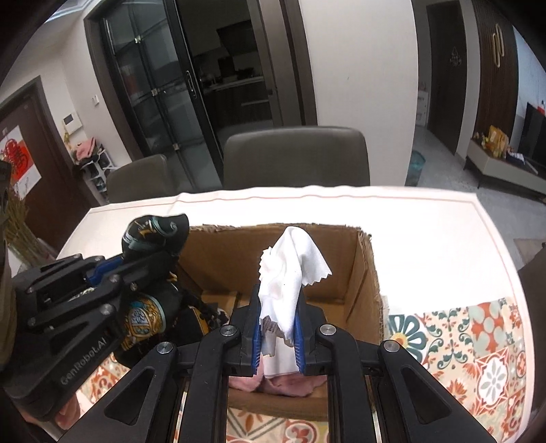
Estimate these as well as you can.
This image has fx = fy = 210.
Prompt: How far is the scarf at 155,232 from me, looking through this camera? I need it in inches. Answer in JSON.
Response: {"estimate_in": 4.5}

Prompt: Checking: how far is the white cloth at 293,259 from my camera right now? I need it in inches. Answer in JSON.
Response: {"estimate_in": 4.4}

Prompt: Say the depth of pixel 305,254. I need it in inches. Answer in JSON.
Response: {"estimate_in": 4.7}

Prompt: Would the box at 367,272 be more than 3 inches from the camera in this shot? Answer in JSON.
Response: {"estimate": true}

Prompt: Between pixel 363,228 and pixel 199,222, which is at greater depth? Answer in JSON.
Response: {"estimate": "pixel 199,222"}

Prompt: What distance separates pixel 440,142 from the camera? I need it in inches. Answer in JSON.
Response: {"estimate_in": 79.2}

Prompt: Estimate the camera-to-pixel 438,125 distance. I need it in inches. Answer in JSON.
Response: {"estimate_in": 78.5}

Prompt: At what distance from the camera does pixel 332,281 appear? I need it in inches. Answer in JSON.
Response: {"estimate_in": 9.4}

